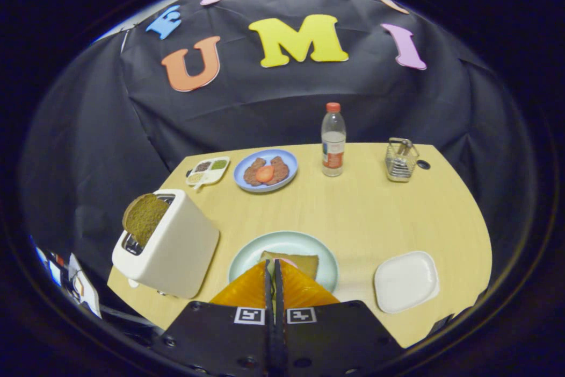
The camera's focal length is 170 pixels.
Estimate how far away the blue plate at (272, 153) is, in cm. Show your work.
Actual size: about 21.2 cm
Edge pixels: (234, 179), (297, 162)
Size in the image = sqrt((297 - 234)^2 + (179 - 162)^2) = 65 px
Depth = focal length * actual size / size in the image = 170 * 21.2 / 65 = 55.4 cm
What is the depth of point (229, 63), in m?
0.533
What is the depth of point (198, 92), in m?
0.627
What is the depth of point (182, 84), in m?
0.585
